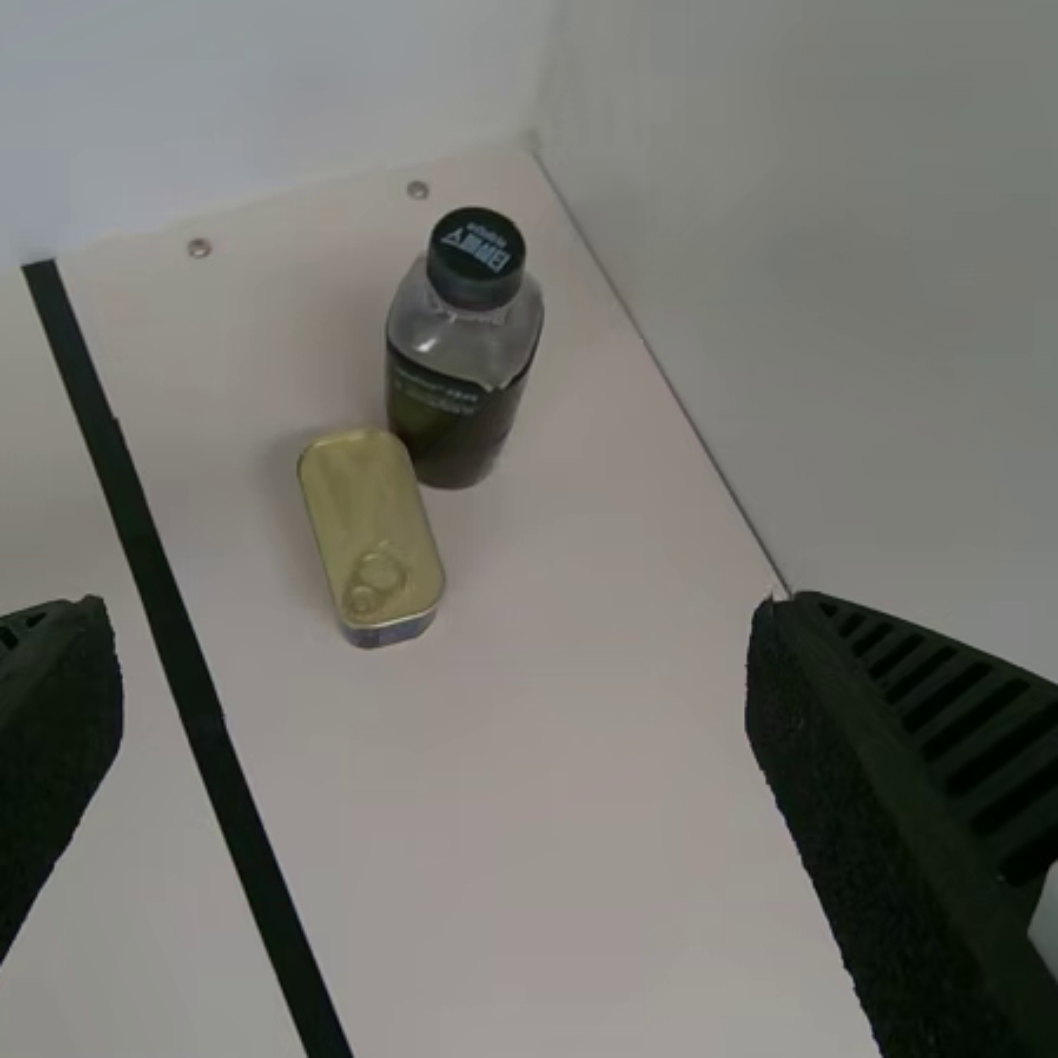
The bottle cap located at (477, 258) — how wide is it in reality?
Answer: 0.04 m
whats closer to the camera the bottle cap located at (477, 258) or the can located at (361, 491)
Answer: The bottle cap
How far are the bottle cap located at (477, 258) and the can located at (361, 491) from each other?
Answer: 0.13 m
